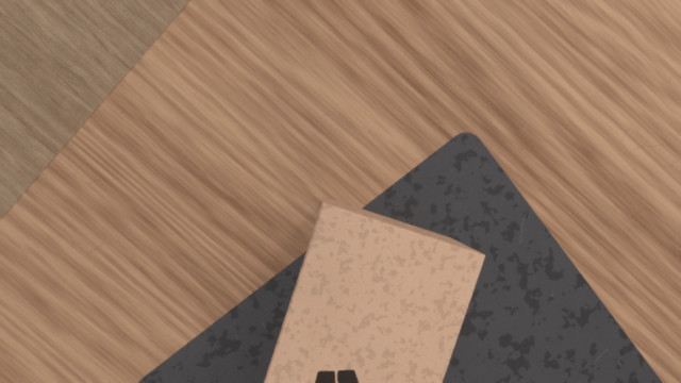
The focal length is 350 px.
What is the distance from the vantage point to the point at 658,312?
20.2 centimetres

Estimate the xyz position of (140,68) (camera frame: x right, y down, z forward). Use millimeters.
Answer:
(-109, -67, 192)

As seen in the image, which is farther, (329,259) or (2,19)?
(2,19)

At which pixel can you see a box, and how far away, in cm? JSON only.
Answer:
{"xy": [375, 301], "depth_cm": 15.1}

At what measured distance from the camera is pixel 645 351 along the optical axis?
0.664ft

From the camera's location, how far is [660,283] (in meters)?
0.201

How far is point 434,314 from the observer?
0.152 metres

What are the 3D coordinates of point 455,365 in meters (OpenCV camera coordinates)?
(0.066, 0.099, 0.200)

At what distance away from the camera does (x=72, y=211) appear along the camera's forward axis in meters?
0.194

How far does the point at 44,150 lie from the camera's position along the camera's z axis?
836mm

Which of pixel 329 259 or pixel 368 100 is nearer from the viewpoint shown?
pixel 329 259

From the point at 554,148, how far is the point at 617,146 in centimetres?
3.6

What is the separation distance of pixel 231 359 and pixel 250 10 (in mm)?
194

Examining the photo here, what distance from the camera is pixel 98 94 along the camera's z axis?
834 mm

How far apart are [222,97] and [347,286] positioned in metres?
0.122

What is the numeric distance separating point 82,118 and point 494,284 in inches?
38.23

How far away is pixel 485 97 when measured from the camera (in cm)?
19.6

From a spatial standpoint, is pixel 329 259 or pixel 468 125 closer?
pixel 329 259
